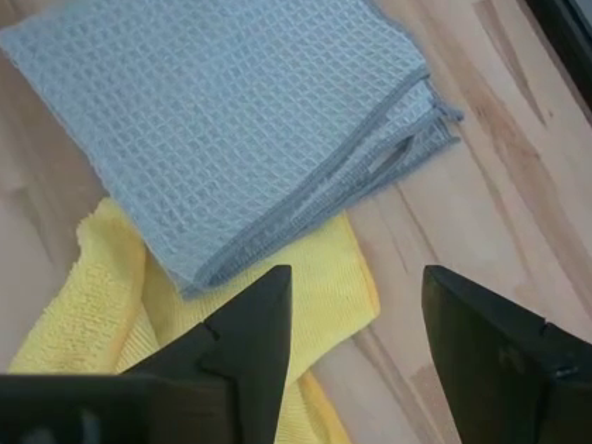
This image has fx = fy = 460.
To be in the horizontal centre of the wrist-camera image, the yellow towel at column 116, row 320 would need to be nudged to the right.
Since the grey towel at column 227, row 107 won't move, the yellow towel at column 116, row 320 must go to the right in the image to meet it.
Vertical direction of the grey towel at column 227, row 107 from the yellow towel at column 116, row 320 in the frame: up
